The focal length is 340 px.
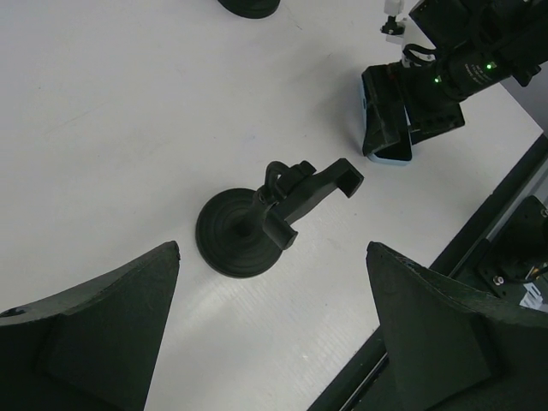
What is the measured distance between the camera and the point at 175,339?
0.369m

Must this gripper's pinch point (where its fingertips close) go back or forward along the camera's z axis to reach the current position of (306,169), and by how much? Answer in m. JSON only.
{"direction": "forward", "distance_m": 0.084}

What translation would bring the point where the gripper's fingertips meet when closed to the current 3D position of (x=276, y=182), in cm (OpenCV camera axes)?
(0.2, -3.7, 8.6)

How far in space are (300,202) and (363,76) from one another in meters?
0.288

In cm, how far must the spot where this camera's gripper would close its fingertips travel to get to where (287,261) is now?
28.3

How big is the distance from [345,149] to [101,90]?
34.2cm

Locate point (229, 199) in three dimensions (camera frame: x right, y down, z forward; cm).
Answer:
(-5.8, -1.5, 42.2)

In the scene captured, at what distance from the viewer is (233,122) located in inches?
18.33

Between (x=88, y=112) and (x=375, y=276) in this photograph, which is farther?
(x=88, y=112)

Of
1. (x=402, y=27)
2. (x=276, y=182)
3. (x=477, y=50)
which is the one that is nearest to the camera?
(x=276, y=182)

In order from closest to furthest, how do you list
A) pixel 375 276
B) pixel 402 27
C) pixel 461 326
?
pixel 461 326 < pixel 375 276 < pixel 402 27

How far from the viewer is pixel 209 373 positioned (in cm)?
36.9

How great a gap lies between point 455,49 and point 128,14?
0.430m

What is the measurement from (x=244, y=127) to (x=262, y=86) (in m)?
0.076

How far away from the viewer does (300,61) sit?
0.527 m

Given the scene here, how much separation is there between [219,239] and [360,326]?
8.32 inches

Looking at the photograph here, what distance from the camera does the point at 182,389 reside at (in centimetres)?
35.8

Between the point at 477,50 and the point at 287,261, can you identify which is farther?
the point at 287,261

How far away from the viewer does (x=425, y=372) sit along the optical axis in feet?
0.299

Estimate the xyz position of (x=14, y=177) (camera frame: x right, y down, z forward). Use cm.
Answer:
(-29.3, -3.7, 37.3)

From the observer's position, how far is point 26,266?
351mm

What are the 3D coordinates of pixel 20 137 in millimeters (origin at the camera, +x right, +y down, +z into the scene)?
(-297, -85, 386)

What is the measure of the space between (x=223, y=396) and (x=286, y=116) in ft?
1.218

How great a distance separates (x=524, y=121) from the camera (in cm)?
62.9

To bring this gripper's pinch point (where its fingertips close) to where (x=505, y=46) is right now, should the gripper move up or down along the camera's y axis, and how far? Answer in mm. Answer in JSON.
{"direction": "up", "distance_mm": 167}

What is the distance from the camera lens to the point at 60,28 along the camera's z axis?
43.6 centimetres

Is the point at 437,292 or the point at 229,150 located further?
the point at 229,150
